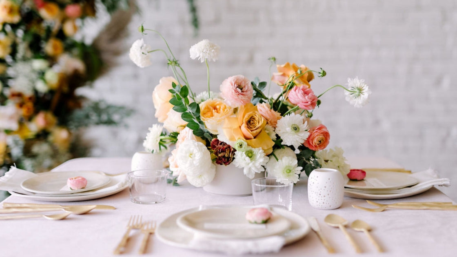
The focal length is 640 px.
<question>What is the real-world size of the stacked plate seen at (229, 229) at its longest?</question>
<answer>0.9 feet</answer>
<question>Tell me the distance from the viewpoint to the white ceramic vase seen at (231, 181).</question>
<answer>4.7 feet</answer>
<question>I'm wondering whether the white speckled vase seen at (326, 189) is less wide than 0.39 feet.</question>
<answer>yep</answer>
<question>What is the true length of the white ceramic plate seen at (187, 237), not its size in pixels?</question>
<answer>0.9 feet</answer>
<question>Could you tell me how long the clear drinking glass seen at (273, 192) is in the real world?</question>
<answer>0.3 feet</answer>
